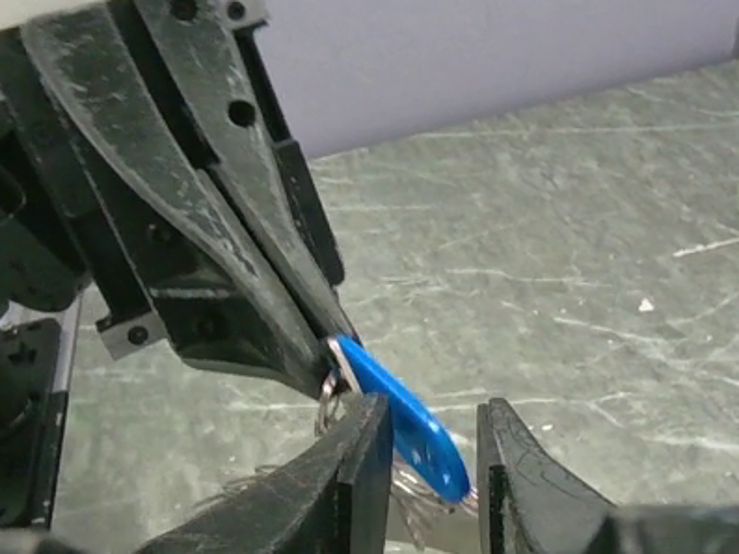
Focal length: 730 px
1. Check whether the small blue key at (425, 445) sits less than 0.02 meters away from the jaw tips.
yes
